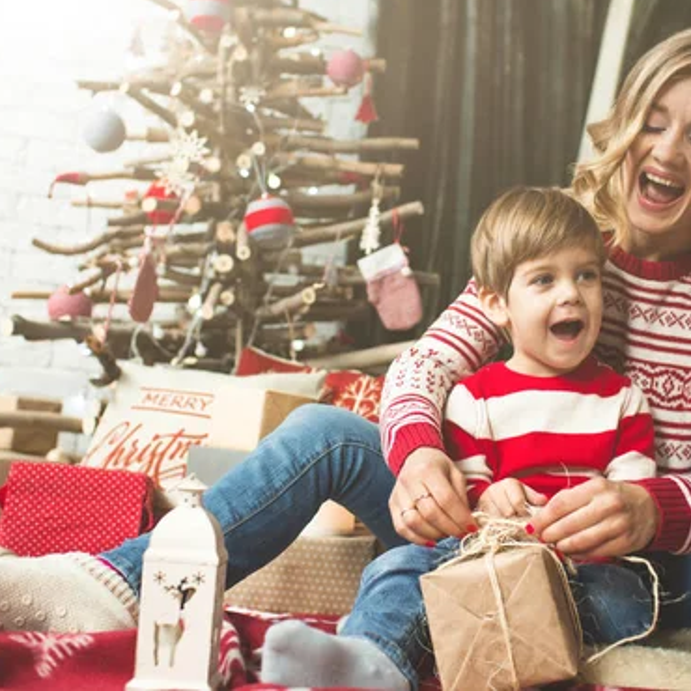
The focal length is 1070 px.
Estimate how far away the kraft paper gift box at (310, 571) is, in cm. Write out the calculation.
Edge pixels: (224, 594), (356, 592)
Physical span ≈ 22.5 cm
Apparent span = √((356 - 224)² + (594 - 592)²) = 132 px
Depth = focal length · physical span / apparent span = 1070 · 22.5 / 132 = 182.4 cm
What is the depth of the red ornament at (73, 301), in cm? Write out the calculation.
Edge pixels: (47, 303), (93, 303)
Physical span ≈ 12.4 cm
Apparent span = 93 - 47 = 46 px
Depth = focal length · physical span / apparent span = 1070 · 12.4 / 46 = 288.4 cm
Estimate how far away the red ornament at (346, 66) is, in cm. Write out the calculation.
Edge pixels: (325, 68), (366, 68)
Physical span ≈ 11.2 cm
Apparent span = 366 - 325 = 41 px
Depth = focal length · physical span / apparent span = 1070 · 11.2 / 41 = 292.3 cm
